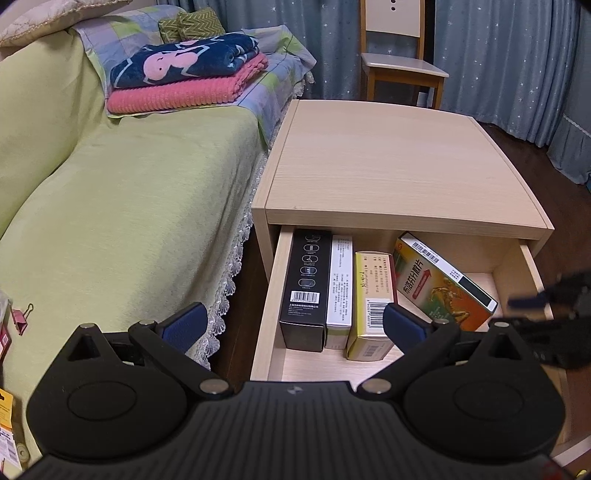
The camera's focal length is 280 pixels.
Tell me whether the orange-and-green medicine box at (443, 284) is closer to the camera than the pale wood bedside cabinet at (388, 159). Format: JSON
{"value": true}
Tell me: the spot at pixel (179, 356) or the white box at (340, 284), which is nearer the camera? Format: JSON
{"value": "spot at pixel (179, 356)"}
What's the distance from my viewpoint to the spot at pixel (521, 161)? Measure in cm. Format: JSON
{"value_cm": 109.2}
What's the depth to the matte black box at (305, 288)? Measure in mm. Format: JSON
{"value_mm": 251}
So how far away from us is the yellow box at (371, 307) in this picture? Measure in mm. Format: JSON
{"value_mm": 237}
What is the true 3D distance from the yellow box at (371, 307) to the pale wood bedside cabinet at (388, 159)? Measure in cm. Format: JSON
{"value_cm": 18.2}
